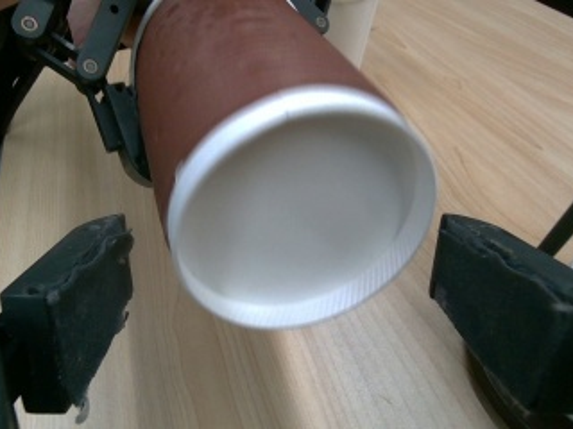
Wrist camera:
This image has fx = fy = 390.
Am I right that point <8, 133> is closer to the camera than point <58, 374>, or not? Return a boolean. false
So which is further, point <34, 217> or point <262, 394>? point <34, 217>
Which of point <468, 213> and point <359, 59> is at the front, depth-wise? point <468, 213>
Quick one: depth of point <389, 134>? about 85 millimeters
